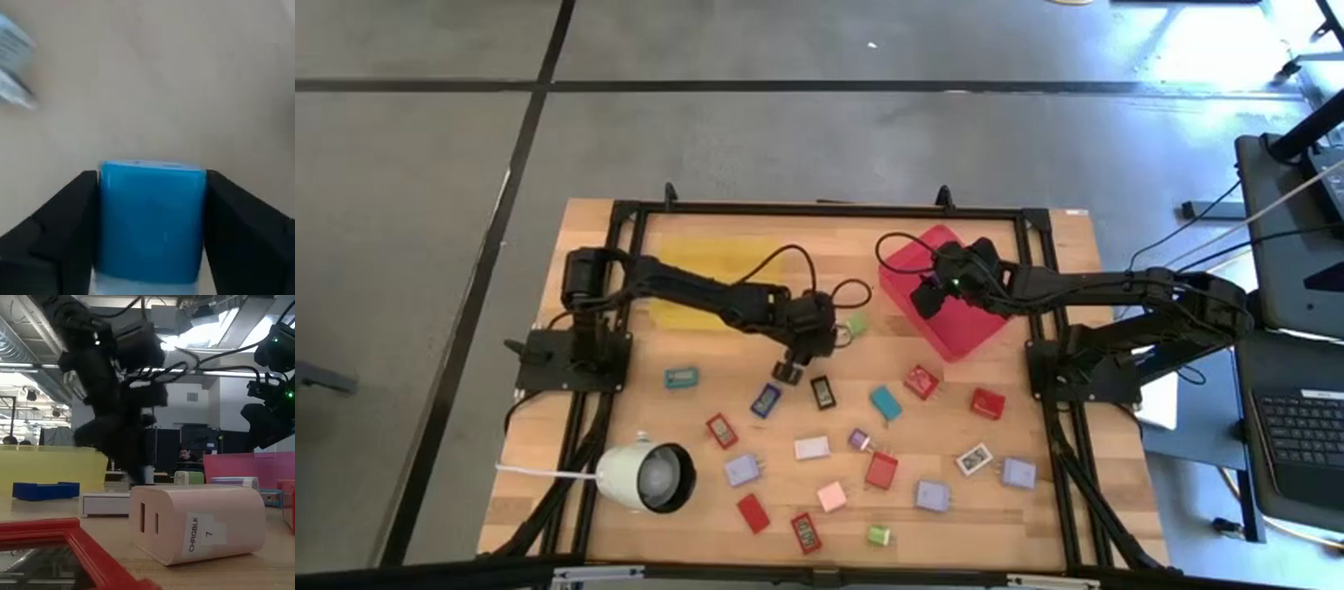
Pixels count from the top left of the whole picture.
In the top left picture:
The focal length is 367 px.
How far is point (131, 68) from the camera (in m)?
0.132
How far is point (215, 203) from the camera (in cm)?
8.8
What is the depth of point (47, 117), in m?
0.138
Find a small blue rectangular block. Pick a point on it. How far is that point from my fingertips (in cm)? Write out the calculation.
Where the fingertips would meet: pixel (145, 187), depth ≈ 11.0 cm
Small blue rectangular block: pixel (150, 227), depth ≈ 8.9 cm
Forward = object depth - fingertip depth = 8.9 - 11.0 = -2.1 cm
Right of the fingertips ≈ -0.1 cm
Down from the fingertips ≈ 0.6 cm
Straight-line distance = √(forward² + right² + down²) = √((-2.1)² + (-0.1)² + 0.6²) = 2.2 cm
